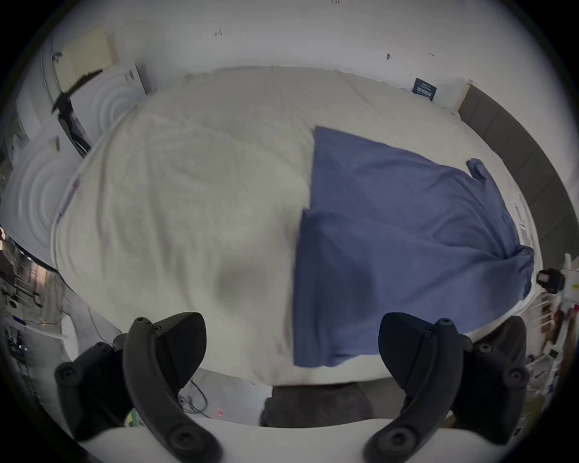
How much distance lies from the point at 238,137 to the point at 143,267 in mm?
307

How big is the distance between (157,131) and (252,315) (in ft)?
2.046

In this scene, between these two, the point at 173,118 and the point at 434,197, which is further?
the point at 173,118

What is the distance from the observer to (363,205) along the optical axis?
0.760ft

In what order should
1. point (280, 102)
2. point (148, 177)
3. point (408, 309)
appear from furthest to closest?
point (280, 102) → point (148, 177) → point (408, 309)

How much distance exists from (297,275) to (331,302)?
2.06 inches

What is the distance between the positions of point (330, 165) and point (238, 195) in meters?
0.156

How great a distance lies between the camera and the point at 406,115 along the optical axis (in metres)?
0.391

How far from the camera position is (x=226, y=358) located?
0.159m

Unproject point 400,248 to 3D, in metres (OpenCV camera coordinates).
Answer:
(0.156, 0.023, 0.209)

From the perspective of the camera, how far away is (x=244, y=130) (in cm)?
32.8

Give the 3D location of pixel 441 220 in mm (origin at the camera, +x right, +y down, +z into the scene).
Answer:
(258, -20, 217)

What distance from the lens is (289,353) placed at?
0.172 metres

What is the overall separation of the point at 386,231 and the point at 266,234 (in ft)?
0.544

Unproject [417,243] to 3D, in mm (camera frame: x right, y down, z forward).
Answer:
(190, 17, 209)

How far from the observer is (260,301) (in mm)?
186

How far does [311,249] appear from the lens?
0.216m

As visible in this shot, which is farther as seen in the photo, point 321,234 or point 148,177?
point 148,177

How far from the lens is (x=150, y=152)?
0.335 meters

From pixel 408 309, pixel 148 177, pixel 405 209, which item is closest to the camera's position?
pixel 408 309

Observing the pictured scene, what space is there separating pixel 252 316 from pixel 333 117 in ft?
1.427

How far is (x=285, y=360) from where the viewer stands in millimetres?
169

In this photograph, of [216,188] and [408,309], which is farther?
[216,188]
